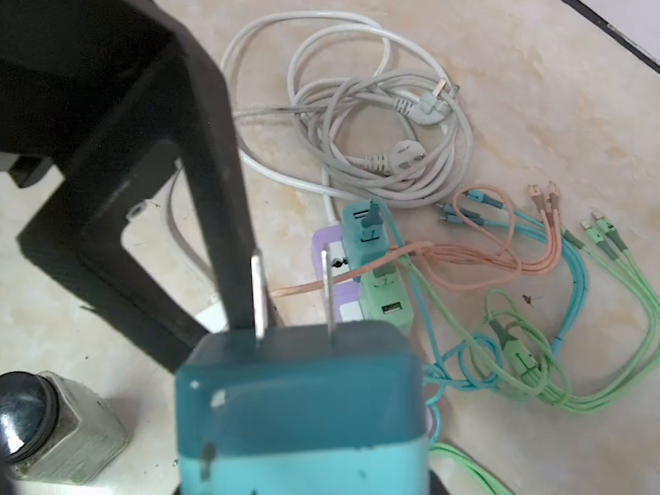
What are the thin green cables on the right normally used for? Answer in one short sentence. They are normally used for charging devices such as phones.
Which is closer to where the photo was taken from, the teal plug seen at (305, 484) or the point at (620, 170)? the teal plug seen at (305, 484)
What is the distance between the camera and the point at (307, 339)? 8.2 centimeters
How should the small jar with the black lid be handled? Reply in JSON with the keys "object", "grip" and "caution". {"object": "small jar with a black lid", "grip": "hold it gently around the sides of the clear body", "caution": "keep it upright and avoid squeezing hard or dropping it, as it may be glass"}
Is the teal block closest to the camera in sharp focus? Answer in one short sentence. No, it looks soft and somewhat blurry.
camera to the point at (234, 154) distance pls 10.7 centimeters
